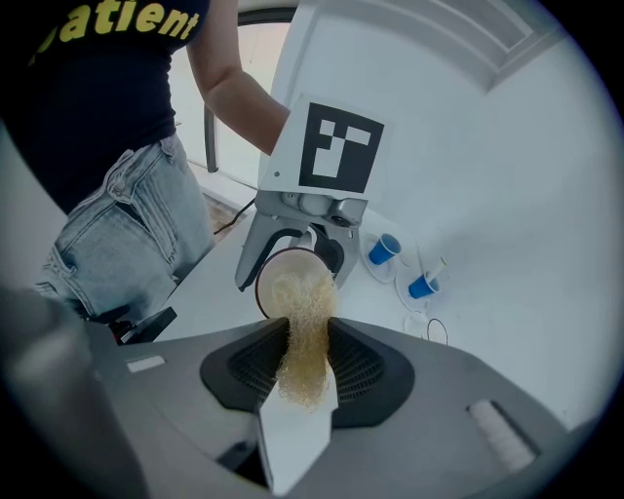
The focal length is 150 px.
Give me the depth of the point at (243, 236). [inches] 13.6
Give me the depth of the point at (279, 273). [inches] 5.3
Give me the depth of the point at (305, 350). [inches] 3.9
Give me the depth of the point at (280, 286). [inches] 4.9
Give me the depth of the point at (404, 301). [inches] 14.2
Give me the depth of the point at (405, 291). [inches] 15.2
distance camera the point at (284, 141)
[inches] 3.0
